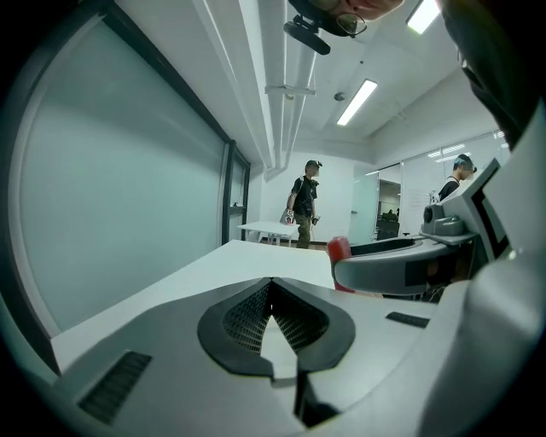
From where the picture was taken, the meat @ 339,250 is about 10 cm away.
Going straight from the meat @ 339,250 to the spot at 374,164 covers 462 cm.
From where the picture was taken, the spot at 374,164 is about 318 cm away.
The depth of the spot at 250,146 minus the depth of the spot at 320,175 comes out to -172 cm.
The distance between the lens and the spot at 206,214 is 122 cm.
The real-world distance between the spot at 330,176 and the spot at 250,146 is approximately 255 cm.
